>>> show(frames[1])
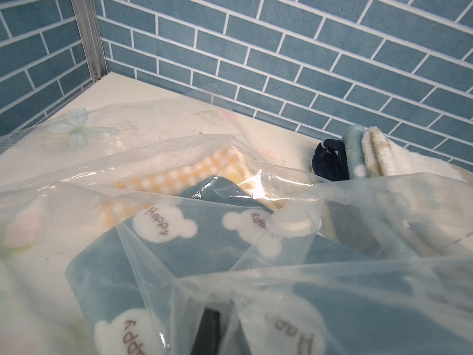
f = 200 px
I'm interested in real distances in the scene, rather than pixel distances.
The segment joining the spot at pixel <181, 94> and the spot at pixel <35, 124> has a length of 30.7 centimetres.
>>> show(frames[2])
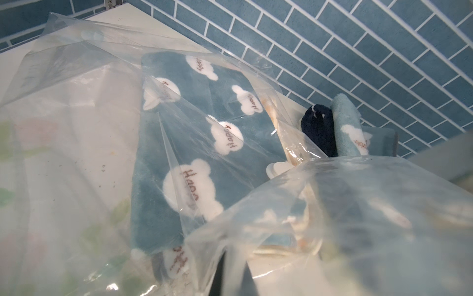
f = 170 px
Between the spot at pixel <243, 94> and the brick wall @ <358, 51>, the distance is 36.6 centimetres.
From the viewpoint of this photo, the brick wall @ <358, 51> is 43.1 centimetres away.
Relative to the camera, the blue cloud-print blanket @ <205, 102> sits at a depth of 25.9 centimetres.
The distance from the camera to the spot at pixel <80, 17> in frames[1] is 41.5 centimetres.
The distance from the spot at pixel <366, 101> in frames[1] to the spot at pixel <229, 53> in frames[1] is 33.2 centimetres.
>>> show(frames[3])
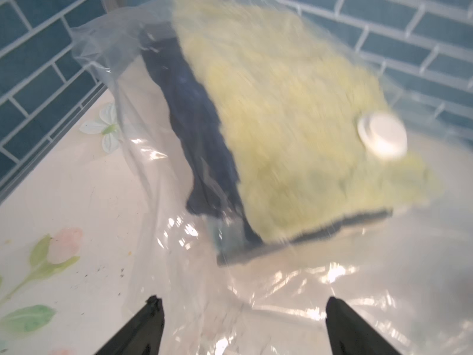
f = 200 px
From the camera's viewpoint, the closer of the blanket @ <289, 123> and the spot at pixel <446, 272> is the blanket @ <289, 123>.
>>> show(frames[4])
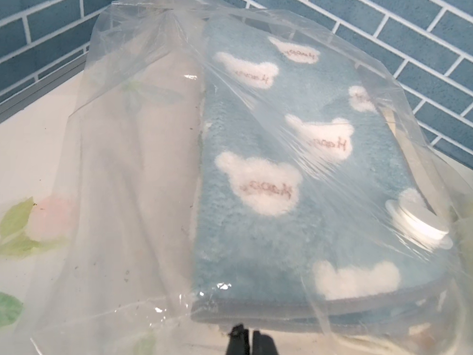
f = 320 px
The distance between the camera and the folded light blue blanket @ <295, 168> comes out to 27.2 centimetres.
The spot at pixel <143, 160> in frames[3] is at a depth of 33.8 centimetres.
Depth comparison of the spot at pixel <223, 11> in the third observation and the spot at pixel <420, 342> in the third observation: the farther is the spot at pixel <223, 11> in the third observation.
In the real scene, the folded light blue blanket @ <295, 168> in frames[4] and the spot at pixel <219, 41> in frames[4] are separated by 17.9 centimetres, point to point.
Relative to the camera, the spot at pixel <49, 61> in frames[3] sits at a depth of 36.0 centimetres.
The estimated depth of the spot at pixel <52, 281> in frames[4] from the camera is 26.5 centimetres.
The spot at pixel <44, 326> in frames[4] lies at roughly 24.8 centimetres from the camera.
